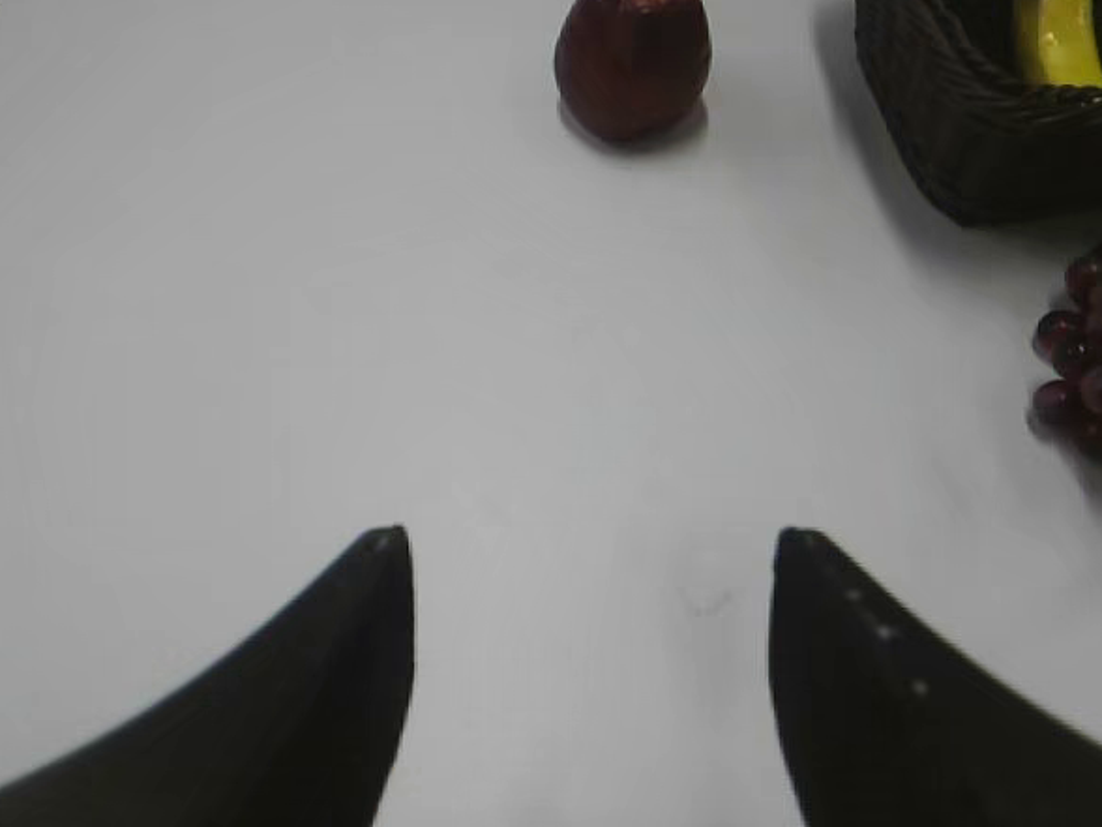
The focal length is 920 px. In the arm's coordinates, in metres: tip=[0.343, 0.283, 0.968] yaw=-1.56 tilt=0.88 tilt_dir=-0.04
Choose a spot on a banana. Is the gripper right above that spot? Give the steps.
Banana: at (1059, 2)
Going straight down, the gripper lands at: (542, 769)
Offset right in the image ≈ 0.222 m
Offset up in the image ≈ 0.313 m
Image right, in the arm's axes = (cos(yaw), sin(yaw)) = (cos(-1.56), sin(-1.56)) = (0.011, -1.000)
Image up, in the arm's axes = (-sin(yaw), cos(yaw)) = (1.000, 0.011)
Move = offset right × image right + offset up × image up = 0.222 × (0.011, -1.000) + 0.313 × (1.000, 0.011) = (0.315, -0.219) m
Goal = tip + move = (0.343, 0.283) + (0.315, -0.219) = (0.658, 0.064) m
Distance to move = √(0.315² + (-0.219)²) = 0.384 m
Lined up (within 0.02 m)? 0.384 ≥ 0.02, so no
